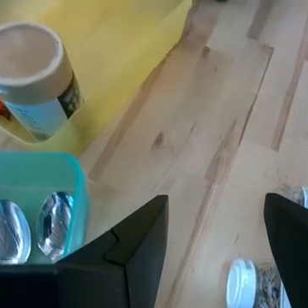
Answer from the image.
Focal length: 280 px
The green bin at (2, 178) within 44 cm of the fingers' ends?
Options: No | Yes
Yes

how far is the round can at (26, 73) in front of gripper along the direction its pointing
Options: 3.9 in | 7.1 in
3.9 in

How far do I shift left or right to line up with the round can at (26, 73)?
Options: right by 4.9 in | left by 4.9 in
left by 4.9 in

